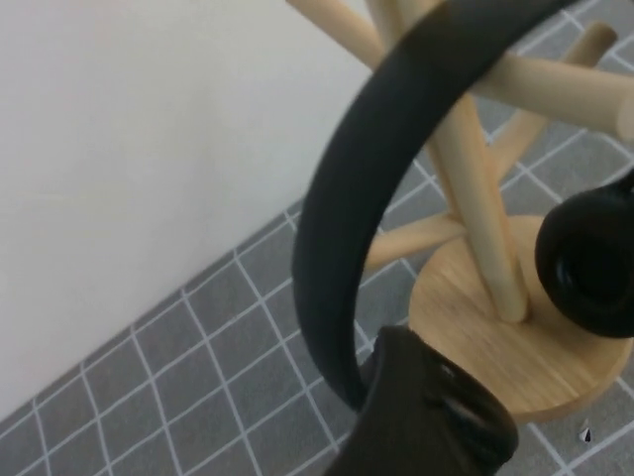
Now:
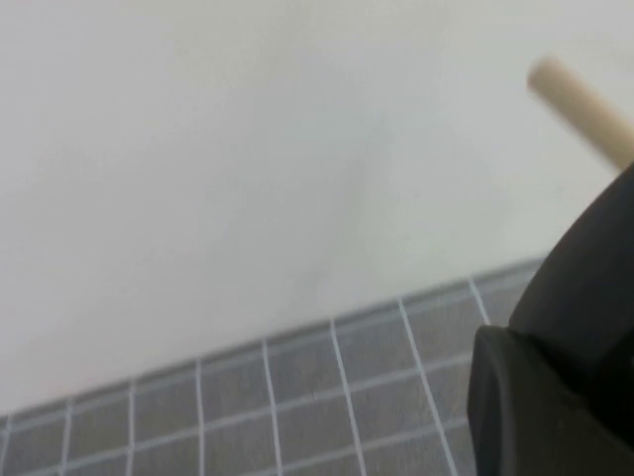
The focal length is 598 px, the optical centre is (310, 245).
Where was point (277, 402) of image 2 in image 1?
[208, 333]
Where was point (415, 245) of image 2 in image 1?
[275, 158]
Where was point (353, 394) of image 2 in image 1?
[267, 301]
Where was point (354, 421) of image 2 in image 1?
[273, 324]
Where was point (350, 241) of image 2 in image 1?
[216, 175]
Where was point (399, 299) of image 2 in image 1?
[284, 210]
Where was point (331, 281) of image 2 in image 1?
[216, 214]
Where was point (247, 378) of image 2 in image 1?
[176, 323]
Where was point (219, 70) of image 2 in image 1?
[23, 67]
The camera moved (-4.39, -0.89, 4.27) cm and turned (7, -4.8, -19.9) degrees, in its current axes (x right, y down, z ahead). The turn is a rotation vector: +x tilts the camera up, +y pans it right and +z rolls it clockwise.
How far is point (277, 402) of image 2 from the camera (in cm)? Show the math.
Same point in image 1: (208, 333)
Lens distortion: small
With the camera's turn undone = (208, 333) rotated by (-7, 4.8, 19.9) degrees = (220, 374)
Shift in x = 220 - 277 = -57 px
Pixels from centre = 220 - 310 = -90 px
Depth = (focal length × move right - pixels from centre × move ahead) / shift = (598 × (-4.39) - (-90) × 4.27) / (-57) = (-2625.22 - (-384.3)) / (-57) = -2240.92 / (-57) = 39.3 cm
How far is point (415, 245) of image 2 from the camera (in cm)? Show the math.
Same point in image 1: (275, 158)
Lens distortion: small
With the camera's turn undone = (275, 158) rotated by (-7, 4.8, 19.9) degrees = (343, 232)
Shift in x = 343 - 415 = -72 px
Pixels from centre = 343 - 310 = 33 px
Depth = (focal length × move right - pixels from centre × move ahead) / shift = (598 × (-4.39) - 33 × 4.27) / (-72) = (-2625.22 - 140.91) / (-72) = -2766.13 / (-72) = 38.4 cm
